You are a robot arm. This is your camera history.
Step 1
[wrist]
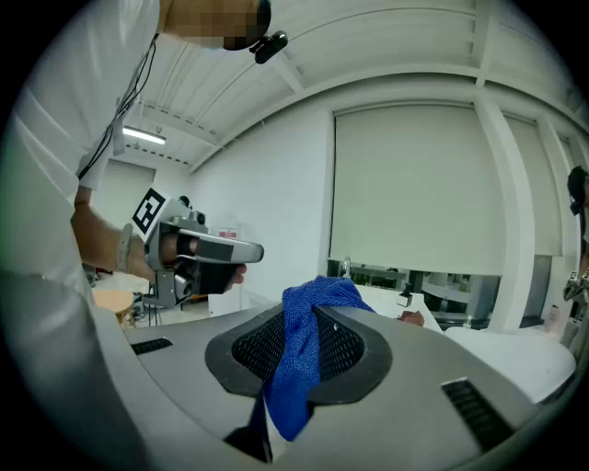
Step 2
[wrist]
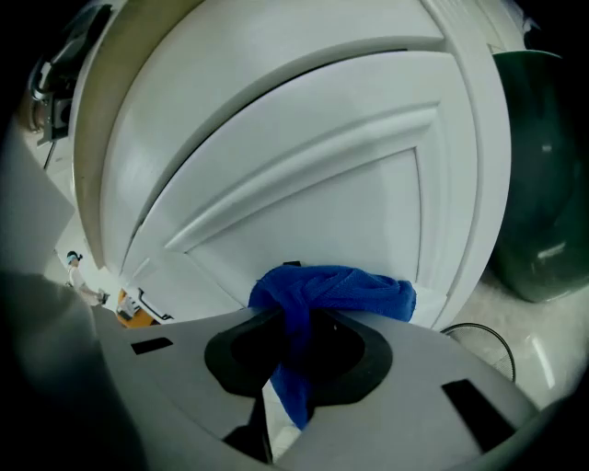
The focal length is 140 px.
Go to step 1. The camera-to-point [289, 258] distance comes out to 1.26 m.
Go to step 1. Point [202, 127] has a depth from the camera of 1.77 m.
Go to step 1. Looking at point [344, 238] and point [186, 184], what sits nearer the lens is point [344, 238].
